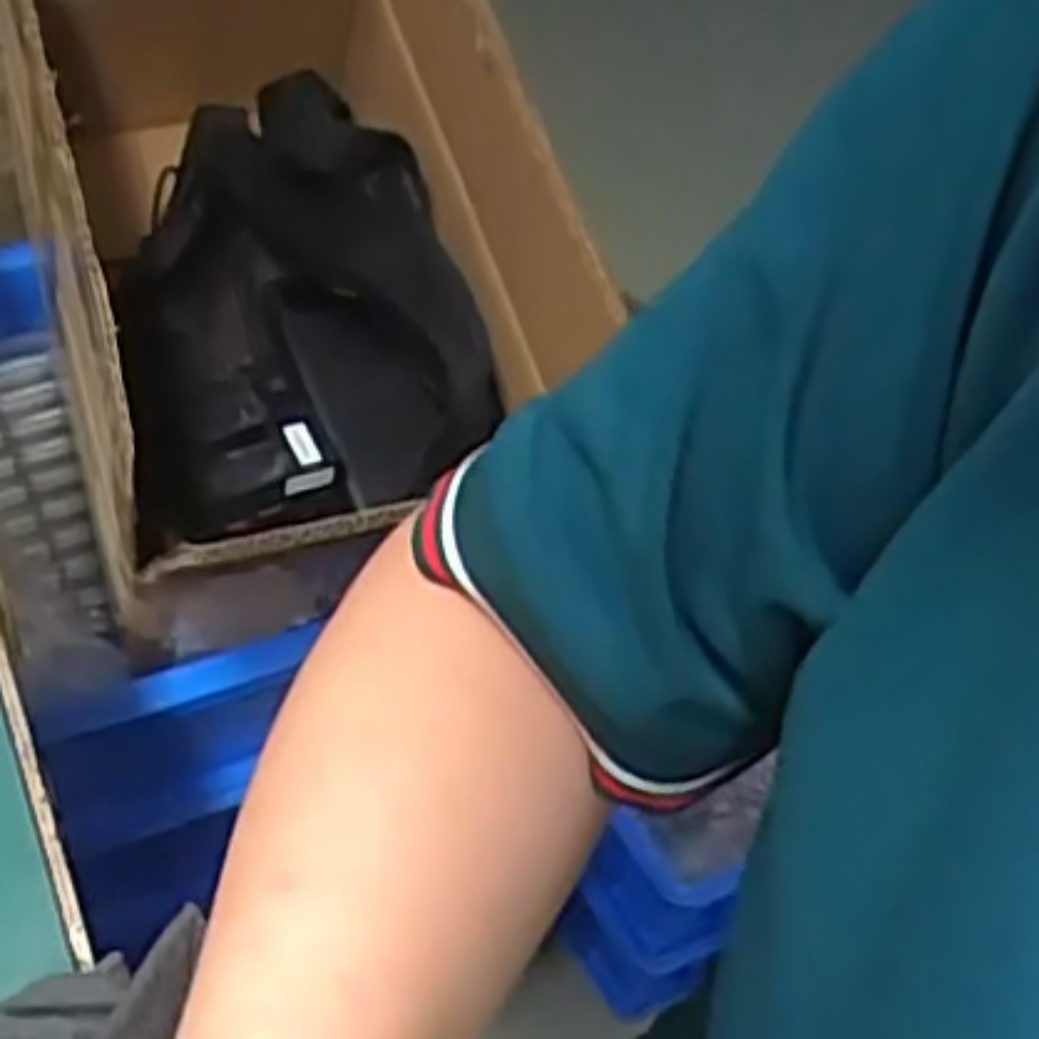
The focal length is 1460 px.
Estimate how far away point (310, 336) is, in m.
0.674
